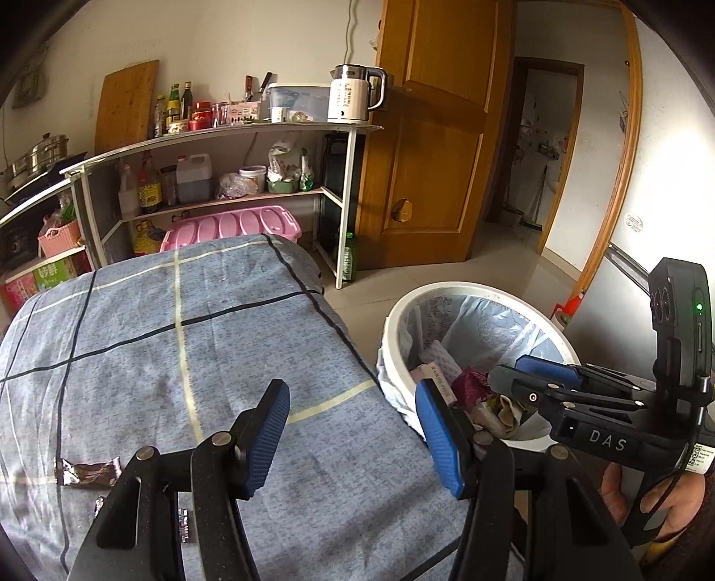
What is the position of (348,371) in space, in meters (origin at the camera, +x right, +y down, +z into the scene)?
(-0.005, 0.053, 0.246)

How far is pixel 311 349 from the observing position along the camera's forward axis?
10.27 inches

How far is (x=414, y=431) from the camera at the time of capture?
204mm

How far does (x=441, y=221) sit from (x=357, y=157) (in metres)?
0.583

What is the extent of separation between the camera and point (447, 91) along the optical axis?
91.0cm

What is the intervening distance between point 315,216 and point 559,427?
4.798 feet

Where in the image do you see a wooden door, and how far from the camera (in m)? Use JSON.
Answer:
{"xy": [429, 134], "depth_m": 1.046}

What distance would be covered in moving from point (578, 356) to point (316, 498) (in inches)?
30.85

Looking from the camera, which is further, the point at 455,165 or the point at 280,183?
the point at 455,165

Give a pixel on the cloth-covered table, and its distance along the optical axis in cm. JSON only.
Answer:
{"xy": [178, 339], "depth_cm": 25.0}

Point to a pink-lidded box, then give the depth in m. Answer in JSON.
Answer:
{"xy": [232, 225], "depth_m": 0.967}

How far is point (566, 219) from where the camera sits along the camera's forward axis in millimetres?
1779

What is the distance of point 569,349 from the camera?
0.859 feet

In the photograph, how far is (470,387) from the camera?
28.6 centimetres

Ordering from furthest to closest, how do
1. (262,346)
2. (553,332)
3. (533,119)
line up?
(533,119) → (553,332) → (262,346)

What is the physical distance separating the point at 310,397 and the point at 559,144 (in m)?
4.001

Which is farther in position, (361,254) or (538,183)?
(538,183)

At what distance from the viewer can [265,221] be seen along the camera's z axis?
1.013m

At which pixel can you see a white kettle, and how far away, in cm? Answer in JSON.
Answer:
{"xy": [353, 94], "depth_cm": 71.3}

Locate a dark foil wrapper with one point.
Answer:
(87, 471)

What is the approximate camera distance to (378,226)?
129.0 cm

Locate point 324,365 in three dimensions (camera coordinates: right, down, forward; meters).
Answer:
(-0.028, 0.049, 0.250)
